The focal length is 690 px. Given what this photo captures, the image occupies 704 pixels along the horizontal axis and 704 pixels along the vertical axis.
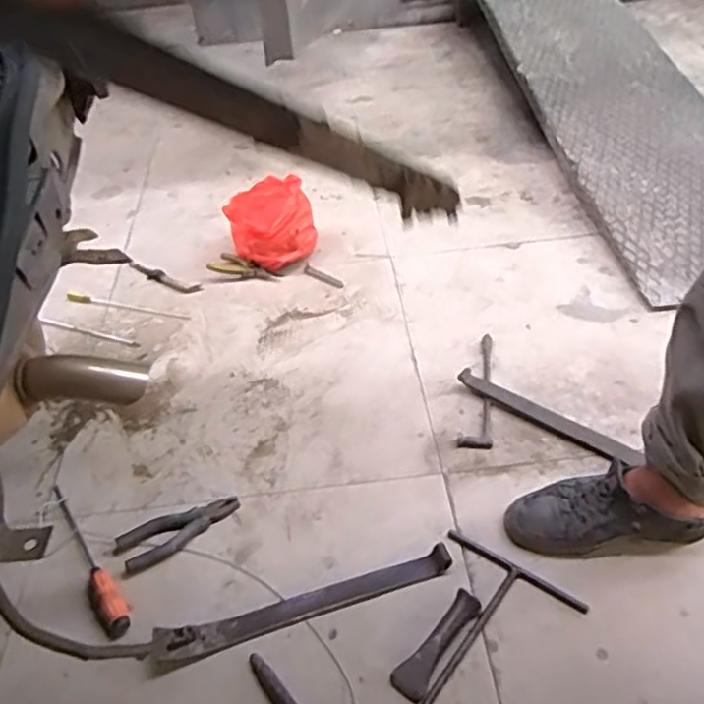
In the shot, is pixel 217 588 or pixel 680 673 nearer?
pixel 680 673

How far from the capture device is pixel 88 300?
1.396 meters

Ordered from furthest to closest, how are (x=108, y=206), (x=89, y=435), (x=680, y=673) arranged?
(x=108, y=206)
(x=89, y=435)
(x=680, y=673)

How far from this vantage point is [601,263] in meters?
1.374

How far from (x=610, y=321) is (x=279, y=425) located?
2.040 ft

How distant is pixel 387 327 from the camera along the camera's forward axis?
4.223ft

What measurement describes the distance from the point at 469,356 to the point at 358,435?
259mm

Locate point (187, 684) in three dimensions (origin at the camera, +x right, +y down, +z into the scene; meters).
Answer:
(-0.192, 0.388, 0.794)

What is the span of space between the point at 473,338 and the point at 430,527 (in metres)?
0.415

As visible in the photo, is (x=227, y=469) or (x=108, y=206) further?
(x=108, y=206)

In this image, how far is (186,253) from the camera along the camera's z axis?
1.472 m

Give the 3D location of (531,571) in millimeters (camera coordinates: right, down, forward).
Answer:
(229, 280, 875)

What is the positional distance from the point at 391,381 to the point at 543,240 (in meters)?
0.531

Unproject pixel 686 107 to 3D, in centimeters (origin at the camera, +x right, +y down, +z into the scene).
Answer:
(83.4, -60.9, 172.5)

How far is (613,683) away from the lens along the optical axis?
77.7 centimetres

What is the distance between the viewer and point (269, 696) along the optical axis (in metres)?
0.781

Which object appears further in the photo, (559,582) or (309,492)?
(309,492)

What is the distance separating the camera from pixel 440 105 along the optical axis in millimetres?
2017

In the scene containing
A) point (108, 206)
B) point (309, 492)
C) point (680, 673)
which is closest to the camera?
point (680, 673)

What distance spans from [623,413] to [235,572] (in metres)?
0.628

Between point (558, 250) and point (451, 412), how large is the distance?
0.527 meters

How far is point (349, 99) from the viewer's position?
2.145 m

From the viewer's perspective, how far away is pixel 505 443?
1.050 m
